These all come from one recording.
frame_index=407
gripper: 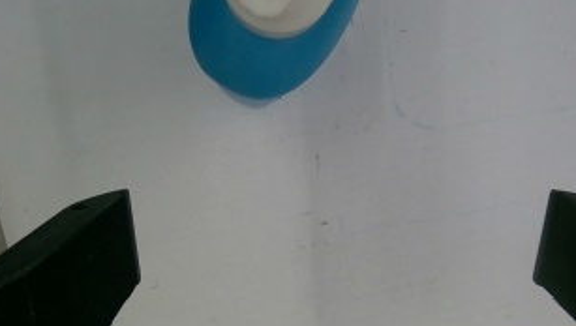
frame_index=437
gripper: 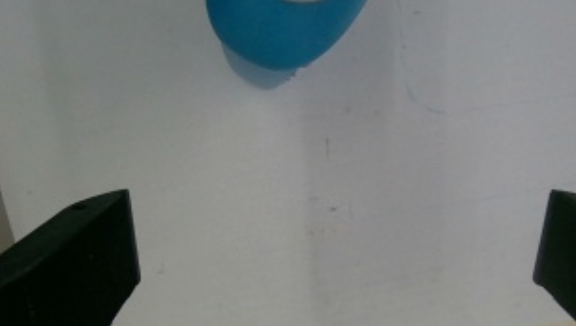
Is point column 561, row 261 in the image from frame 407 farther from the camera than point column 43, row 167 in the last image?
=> No.
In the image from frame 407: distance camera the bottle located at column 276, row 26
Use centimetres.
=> 11.2
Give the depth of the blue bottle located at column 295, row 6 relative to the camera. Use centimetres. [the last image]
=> 12.0
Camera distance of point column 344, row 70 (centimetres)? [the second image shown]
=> 29.7
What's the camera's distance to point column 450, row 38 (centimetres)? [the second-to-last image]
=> 30.6
